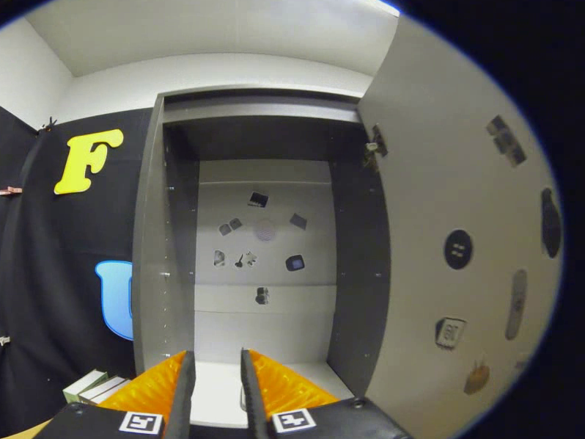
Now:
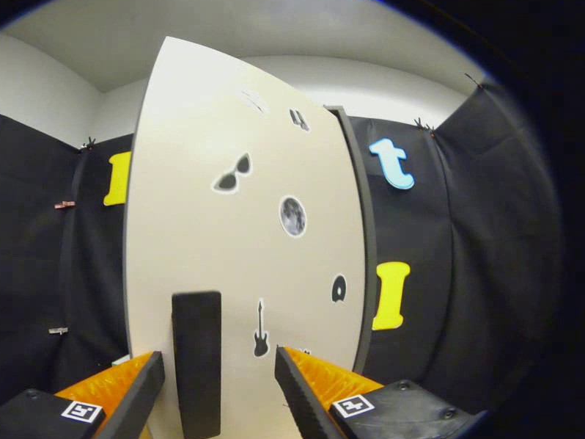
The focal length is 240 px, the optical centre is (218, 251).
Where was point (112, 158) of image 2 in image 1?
[70, 141]
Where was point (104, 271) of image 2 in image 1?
[47, 273]
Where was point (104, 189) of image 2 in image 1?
[56, 175]
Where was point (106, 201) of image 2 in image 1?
[58, 189]
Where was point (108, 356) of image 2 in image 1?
[55, 369]
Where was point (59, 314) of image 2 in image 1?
[0, 321]
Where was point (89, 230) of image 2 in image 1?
[34, 221]
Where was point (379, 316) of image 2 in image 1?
hidden
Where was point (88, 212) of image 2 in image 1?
[35, 201]
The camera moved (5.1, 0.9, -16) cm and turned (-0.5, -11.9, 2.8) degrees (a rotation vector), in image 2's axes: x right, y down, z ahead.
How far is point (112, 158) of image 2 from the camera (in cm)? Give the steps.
Match in image 1: (70, 141)
Lens distortion: too large to triangulate
Depth by eye ≈ 114.2 cm
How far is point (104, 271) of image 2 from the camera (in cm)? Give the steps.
Match in image 1: (47, 273)
Lens distortion: too large to triangulate
Depth by eye ≈ 105.8 cm
